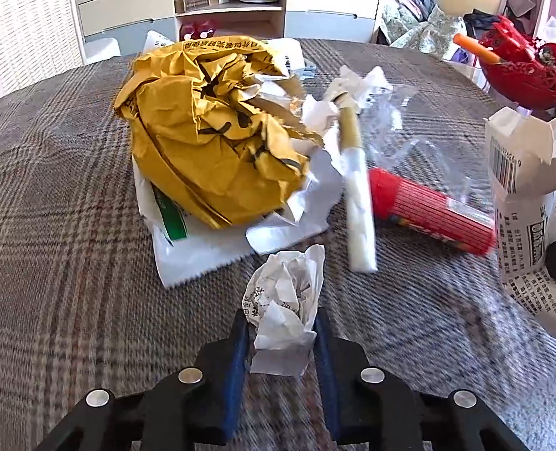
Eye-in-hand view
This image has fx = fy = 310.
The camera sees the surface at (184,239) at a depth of 15.9 centimetres.
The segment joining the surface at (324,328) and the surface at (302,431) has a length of 5.6 centimetres.
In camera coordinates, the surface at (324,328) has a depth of 9.9 centimetres.
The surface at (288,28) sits 124.8 centimetres from the camera.
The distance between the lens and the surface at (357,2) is 115.4 centimetres.
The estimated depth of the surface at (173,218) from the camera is 16.4 centimetres.
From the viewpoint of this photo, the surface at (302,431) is 11.2 centimetres away.
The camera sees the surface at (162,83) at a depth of 11.7 centimetres.
